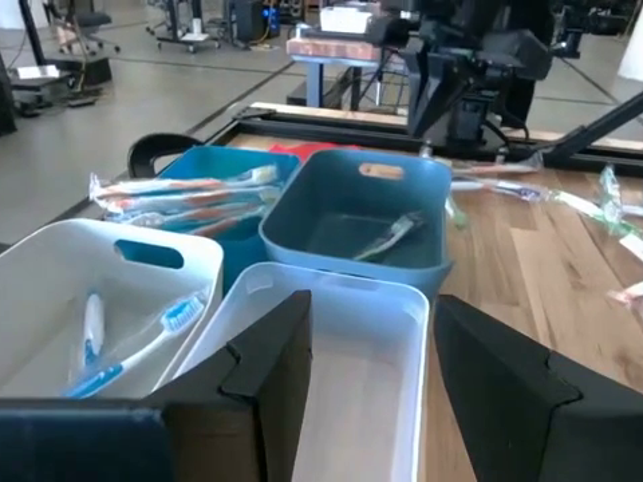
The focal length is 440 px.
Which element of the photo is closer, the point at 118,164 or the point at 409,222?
the point at 409,222

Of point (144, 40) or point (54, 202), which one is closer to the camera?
point (54, 202)

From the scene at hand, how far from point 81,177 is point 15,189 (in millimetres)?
324

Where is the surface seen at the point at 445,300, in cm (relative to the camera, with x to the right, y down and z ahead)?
(2.8, 1.4, 9.8)

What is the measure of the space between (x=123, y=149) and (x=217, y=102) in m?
1.12

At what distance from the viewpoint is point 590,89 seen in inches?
168.03

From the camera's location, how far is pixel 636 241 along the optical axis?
44.7cm

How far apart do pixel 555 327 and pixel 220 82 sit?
4.51 metres

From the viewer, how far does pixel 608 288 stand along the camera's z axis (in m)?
0.40

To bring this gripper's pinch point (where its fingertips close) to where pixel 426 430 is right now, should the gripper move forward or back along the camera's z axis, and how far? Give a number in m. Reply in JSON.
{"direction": "forward", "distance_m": 0.163}

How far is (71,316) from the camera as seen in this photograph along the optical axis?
33.0 cm

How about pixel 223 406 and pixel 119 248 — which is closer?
pixel 223 406

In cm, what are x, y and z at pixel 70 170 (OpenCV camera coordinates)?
(-149.4, -41.9, 262.2)

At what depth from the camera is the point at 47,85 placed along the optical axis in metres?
3.54

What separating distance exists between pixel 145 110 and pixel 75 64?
78.3 cm

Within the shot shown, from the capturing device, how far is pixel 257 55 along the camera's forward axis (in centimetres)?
518.2

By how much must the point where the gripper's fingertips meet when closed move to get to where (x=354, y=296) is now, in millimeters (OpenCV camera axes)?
(9, 19, 193)

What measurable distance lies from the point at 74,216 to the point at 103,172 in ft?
1.76

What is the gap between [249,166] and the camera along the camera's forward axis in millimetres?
494

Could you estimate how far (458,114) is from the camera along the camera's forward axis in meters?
0.64

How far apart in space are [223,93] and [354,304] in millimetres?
4098

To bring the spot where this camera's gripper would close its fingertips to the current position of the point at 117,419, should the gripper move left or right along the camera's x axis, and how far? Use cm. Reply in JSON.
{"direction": "left", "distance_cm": 3.0}

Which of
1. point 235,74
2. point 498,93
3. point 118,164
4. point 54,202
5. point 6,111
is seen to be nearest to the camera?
point 498,93

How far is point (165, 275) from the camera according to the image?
32.5 cm

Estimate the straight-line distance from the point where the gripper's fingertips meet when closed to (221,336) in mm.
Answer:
184

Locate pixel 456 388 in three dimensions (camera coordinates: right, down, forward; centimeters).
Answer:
(2.8, 3.1, 9.0)

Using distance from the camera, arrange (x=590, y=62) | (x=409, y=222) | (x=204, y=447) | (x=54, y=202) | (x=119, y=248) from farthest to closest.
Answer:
1. (x=590, y=62)
2. (x=54, y=202)
3. (x=409, y=222)
4. (x=119, y=248)
5. (x=204, y=447)
